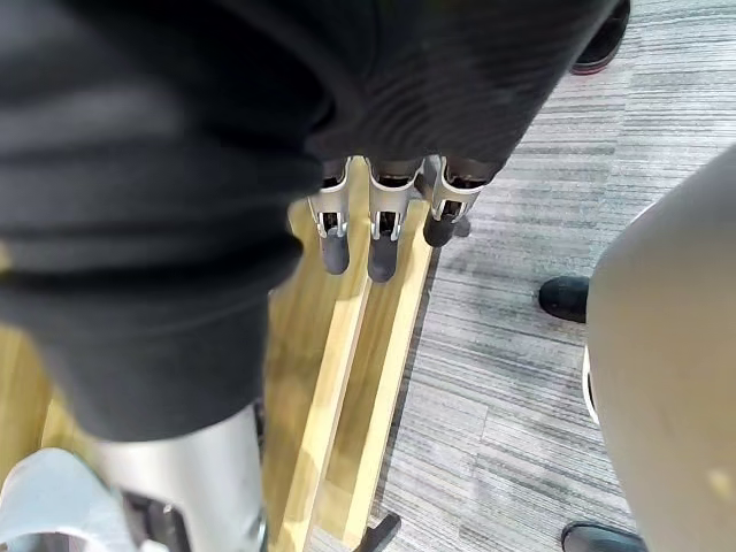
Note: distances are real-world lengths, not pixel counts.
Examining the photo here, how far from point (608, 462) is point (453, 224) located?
1.639ft

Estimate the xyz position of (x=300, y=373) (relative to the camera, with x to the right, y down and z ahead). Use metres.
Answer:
(-0.062, 0.088, 0.370)

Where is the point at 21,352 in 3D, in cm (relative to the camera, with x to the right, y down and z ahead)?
(-29.4, 5.4, 29.7)

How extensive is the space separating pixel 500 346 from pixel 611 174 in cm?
29.4

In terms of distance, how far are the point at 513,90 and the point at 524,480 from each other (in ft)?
1.925

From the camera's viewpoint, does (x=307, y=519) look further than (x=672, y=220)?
Yes

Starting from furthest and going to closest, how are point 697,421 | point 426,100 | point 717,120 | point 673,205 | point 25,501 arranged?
point 717,120, point 25,501, point 673,205, point 697,421, point 426,100

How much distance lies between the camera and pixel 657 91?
473mm

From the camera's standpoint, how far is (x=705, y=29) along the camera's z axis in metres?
0.449

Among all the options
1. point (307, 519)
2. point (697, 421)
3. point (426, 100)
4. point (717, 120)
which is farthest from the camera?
point (717, 120)

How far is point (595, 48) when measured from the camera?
0.488 meters

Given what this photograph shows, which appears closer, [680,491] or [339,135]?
[339,135]

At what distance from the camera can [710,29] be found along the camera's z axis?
44.6cm

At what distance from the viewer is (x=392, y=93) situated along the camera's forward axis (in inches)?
2.45

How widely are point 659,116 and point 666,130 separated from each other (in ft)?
0.074

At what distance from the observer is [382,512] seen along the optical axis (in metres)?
0.599

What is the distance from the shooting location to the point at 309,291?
374 mm

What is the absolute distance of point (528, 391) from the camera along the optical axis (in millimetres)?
517

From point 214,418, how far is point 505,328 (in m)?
0.549

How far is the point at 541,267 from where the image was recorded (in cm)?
52.4

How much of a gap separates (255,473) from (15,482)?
34.3 centimetres

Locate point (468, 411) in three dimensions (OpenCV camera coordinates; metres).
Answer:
(0.177, 0.193, 0.553)
